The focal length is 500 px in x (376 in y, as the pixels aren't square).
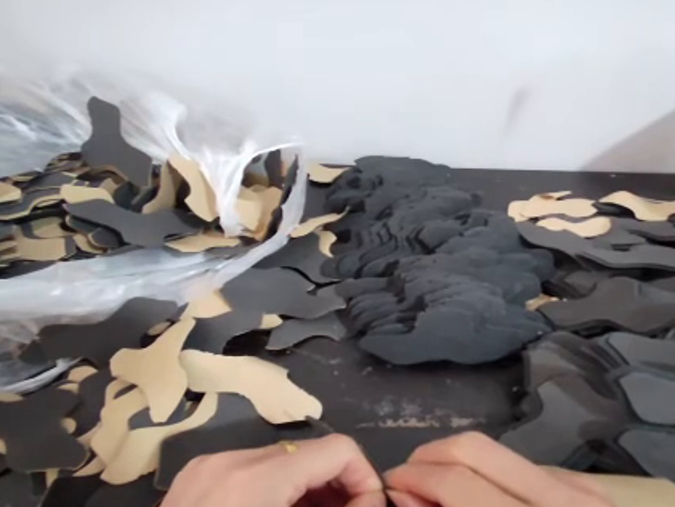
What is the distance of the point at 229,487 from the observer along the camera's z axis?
191 millimetres

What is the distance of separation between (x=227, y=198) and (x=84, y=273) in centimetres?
11.3

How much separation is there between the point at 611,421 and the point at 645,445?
0.03 m

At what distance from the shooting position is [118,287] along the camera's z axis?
347mm

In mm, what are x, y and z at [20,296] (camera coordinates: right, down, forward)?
(-178, 32, 295)

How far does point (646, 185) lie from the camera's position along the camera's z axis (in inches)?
22.27

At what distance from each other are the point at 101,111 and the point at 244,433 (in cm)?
32.6

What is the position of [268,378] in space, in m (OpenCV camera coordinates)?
(-0.042, 0.104, 0.321)

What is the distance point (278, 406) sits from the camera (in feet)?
1.01

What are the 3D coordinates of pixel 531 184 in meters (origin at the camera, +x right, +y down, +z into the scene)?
(0.218, -0.102, 0.551)

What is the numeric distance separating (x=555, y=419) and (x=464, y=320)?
88 millimetres

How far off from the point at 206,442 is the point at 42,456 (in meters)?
0.08

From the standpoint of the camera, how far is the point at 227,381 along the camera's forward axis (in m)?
0.32

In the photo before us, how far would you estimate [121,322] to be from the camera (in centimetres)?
35.1

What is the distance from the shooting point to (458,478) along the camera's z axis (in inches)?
7.76

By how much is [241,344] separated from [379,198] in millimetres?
199

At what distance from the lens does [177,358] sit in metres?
0.32

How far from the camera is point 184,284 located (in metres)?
0.39
